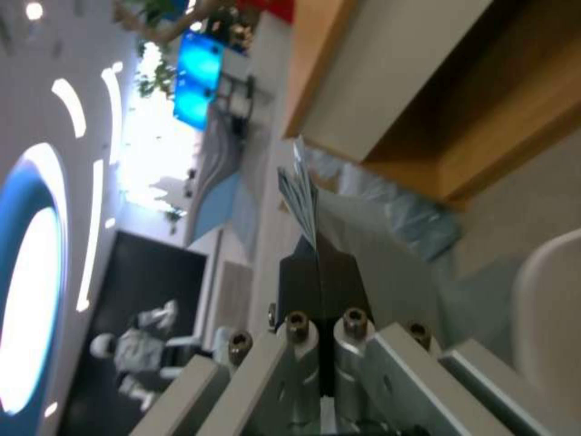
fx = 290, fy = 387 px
Report the depth value at pixel (75, 74). It's roughly 12.9 ft from the lens.
Depth estimate for pixel (66, 153), please. 13.0 ft, roughly.
From this vantage point, how far off is pixel (395, 191)? Somewhere near 2.3 ft.
From pixel (471, 37), how far is pixel (468, 102)? It comes to 0.4 ft.
Which has the larger depth value, pixel (471, 37) or pixel (62, 145)? Pixel (62, 145), I'd say.
What is the true 3D distance from pixel (62, 145) to pixel (66, 153)? 0.5 ft
